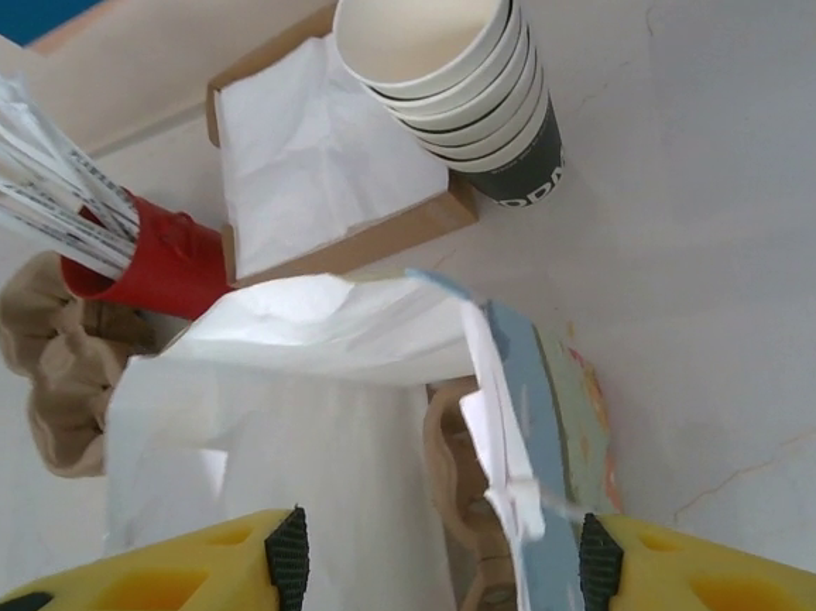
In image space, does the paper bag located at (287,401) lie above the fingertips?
Yes.
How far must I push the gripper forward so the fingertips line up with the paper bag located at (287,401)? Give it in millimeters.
About 157 millimeters.
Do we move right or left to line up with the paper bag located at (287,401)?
left
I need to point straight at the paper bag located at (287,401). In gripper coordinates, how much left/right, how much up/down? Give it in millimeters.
Left 75 millimeters; down 76 millimeters.
